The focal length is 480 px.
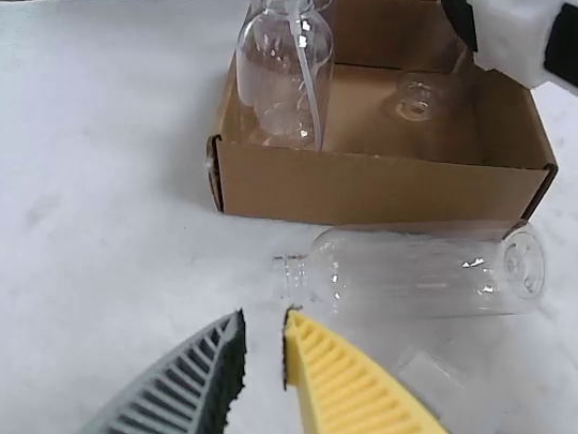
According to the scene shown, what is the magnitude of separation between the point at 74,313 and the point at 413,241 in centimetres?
15.7

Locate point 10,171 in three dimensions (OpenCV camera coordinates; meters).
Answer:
(-0.149, -0.024, 0.257)

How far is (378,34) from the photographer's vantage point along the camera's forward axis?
32.5 centimetres

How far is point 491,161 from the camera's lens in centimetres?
26.6

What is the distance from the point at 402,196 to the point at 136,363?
13.6cm

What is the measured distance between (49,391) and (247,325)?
0.08 metres

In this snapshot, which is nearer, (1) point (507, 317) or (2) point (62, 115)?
(1) point (507, 317)

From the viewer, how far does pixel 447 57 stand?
31.9 centimetres

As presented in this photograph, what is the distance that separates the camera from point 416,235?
0.773 ft

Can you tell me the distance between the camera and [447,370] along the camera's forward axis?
0.634ft

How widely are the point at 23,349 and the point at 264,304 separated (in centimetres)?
10.0

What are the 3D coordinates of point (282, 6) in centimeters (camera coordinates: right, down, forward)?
(-0.3, -7.5, 17.7)

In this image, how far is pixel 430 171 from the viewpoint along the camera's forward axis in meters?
0.21

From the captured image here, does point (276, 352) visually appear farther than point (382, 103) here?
No

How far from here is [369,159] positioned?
0.20 metres

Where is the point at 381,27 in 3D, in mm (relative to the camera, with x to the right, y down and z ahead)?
(60, -124, 322)

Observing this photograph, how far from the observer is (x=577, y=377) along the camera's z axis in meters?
0.19

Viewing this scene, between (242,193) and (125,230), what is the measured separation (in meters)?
0.06

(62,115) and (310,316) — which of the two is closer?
(310,316)

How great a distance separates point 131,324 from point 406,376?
0.377 ft

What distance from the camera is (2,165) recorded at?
260 millimetres
